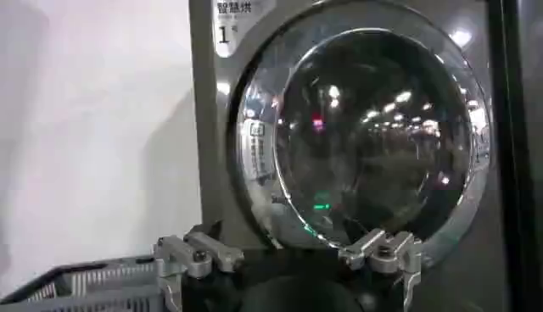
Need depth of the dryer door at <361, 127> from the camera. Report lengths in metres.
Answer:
0.609 metres
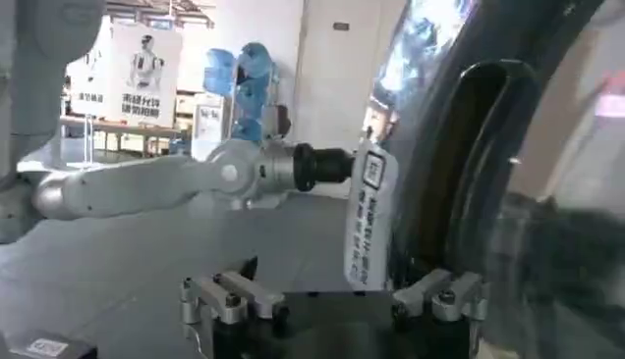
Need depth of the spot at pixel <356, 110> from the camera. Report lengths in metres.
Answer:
3.375 metres
